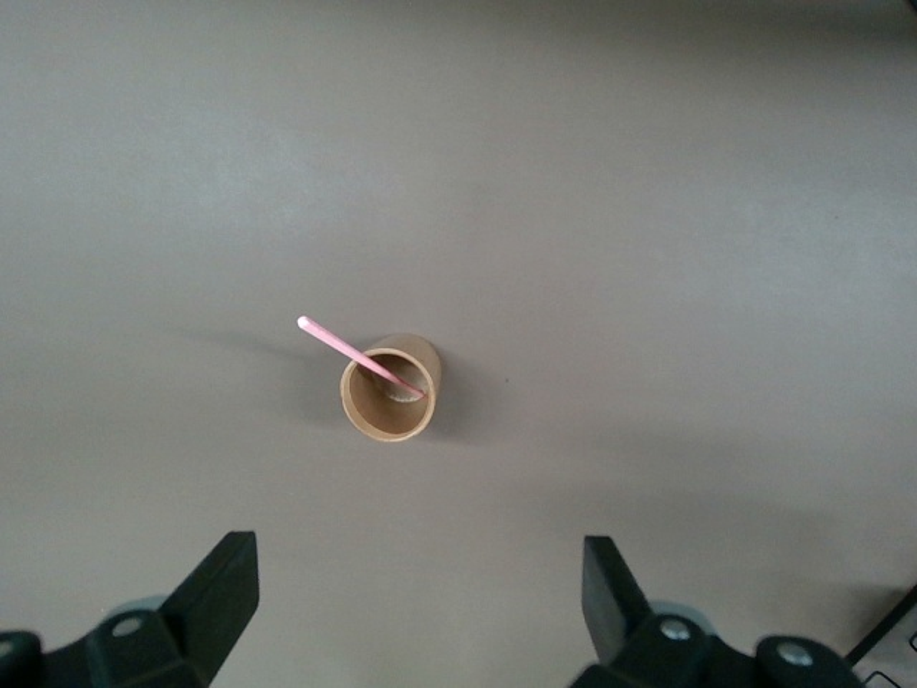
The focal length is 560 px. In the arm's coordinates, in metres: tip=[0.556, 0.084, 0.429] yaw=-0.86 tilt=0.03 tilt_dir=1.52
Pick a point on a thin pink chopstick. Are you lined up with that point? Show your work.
Thin pink chopstick: pixel (307, 326)
Spot straight below the gripper: (456, 363)
Offset right in the picture: about -0.096 m
Offset up in the picture: about 0.054 m
Picture right, in the arm's axes = (cos(yaw), sin(yaw)) = (cos(-0.86), sin(-0.86)) = (0.652, -0.758)
Picture up, in the arm's axes = (-sin(yaw), cos(yaw)) = (0.758, 0.652)
Move = offset right * picture right + offset up * picture up = -0.096 * (0.652, -0.758) + 0.054 * (0.758, 0.652) = (-0.022, 0.108) m
Goal = tip + move = (0.556, 0.084) + (-0.022, 0.108) = (0.534, 0.192) m
Length of the move = sqrt((-0.022)^2 + 0.108^2) = 0.110 m
Lined up (within 0.02 m)? 0.110 >= 0.02, so no
